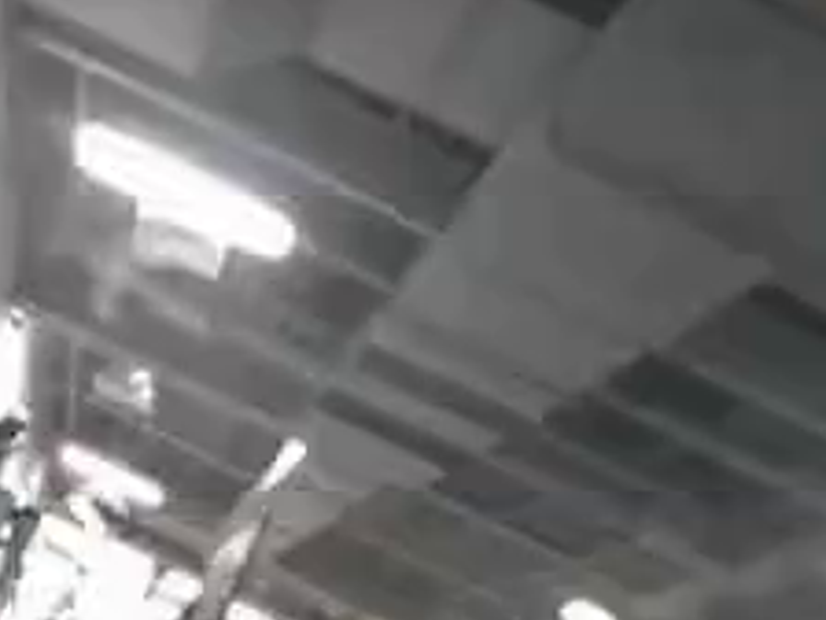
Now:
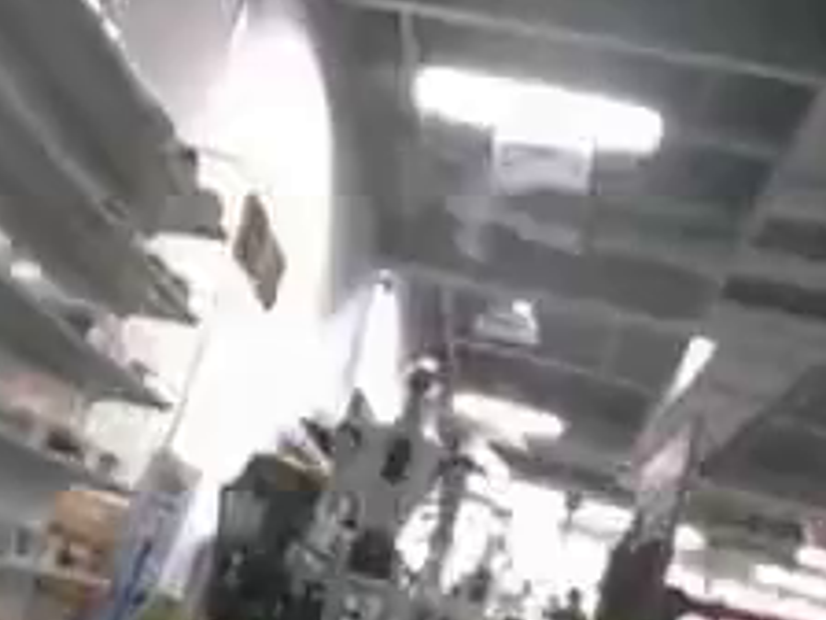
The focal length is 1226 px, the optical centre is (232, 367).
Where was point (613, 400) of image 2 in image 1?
[212, 481]
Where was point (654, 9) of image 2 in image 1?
[306, 128]
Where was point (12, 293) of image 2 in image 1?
out of view
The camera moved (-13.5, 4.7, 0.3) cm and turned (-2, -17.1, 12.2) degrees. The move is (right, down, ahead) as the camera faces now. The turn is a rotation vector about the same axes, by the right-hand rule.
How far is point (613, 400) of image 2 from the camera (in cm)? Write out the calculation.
Same point in image 1: (212, 481)
Lens distortion: small
Without the rotation = (212, 481) rotated by (2, 17.1, -12.2) degrees = (606, 404)
Shift in x = 606 − 613 = -7 px, too small to triangulate
Depth ≈ 897.5 cm
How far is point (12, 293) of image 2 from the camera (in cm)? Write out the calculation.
Same point in image 1: out of view, so can't triangulate
Depth ≈ 291.9 cm
